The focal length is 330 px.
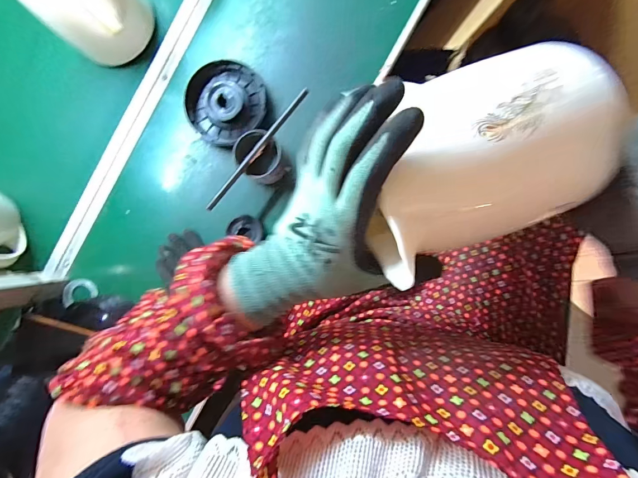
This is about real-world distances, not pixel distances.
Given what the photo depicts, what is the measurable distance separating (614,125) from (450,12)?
1.901 feet

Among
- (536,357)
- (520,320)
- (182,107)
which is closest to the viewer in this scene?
(536,357)

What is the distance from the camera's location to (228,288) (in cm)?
27.4

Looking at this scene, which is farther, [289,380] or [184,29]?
[184,29]

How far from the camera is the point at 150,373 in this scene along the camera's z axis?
26.6 cm

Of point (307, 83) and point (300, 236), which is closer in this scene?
point (300, 236)

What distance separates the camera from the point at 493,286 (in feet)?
1.438

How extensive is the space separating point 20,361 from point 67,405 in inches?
20.05

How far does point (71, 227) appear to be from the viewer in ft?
2.010

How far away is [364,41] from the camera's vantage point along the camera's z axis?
565 mm

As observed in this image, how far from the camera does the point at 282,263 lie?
0.261 metres

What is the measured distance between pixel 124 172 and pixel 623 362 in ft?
2.458

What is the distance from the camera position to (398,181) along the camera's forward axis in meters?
0.218

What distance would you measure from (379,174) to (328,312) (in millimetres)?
276

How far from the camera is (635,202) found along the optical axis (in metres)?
0.258

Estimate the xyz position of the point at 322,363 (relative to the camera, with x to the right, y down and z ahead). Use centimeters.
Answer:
(0.3, 10.3, 27.5)

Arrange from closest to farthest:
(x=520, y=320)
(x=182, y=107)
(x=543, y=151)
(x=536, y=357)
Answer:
(x=543, y=151) < (x=536, y=357) < (x=520, y=320) < (x=182, y=107)

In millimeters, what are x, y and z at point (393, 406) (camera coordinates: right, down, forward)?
(50, 112, 224)

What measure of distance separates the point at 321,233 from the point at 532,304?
0.322m

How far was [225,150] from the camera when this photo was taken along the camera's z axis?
0.589m

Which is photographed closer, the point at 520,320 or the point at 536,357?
the point at 536,357

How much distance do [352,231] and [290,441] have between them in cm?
14.9

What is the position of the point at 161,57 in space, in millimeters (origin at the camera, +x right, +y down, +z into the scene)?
(-283, -327, 602)
